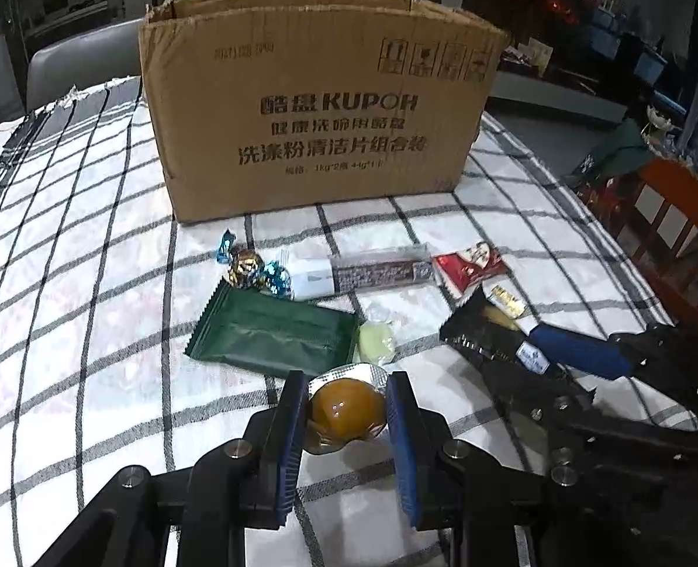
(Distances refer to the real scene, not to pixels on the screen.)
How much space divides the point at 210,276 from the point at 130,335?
6.6 cm

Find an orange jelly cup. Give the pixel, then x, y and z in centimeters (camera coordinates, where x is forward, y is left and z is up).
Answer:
(346,409), at (11.5, 0.1, -4.2)

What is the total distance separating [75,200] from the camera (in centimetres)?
26.3

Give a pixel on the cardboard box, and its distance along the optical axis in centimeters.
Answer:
(319,105), 20.4 centimeters

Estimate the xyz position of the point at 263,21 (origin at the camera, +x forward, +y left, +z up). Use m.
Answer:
(0.150, 0.045, 0.139)

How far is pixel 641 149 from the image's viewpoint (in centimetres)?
37.0

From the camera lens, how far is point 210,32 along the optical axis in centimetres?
14.5

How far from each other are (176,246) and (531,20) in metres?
2.892

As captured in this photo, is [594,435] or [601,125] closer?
[594,435]

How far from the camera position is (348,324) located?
0.201m

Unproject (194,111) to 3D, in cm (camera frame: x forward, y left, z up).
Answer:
(18.0, 9.0, 10.2)

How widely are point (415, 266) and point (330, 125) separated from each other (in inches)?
4.24

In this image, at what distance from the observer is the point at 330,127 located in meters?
0.220

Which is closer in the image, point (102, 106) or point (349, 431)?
point (349, 431)

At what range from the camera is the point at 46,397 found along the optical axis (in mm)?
154

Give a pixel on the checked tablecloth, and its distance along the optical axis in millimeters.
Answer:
(59,304), 195 millimeters

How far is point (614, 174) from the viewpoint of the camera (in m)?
0.406

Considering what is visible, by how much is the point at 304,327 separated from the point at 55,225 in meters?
0.257

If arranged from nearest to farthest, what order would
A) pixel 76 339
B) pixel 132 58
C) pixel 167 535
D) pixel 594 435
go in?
pixel 167 535, pixel 594 435, pixel 76 339, pixel 132 58

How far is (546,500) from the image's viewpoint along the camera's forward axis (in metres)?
0.060
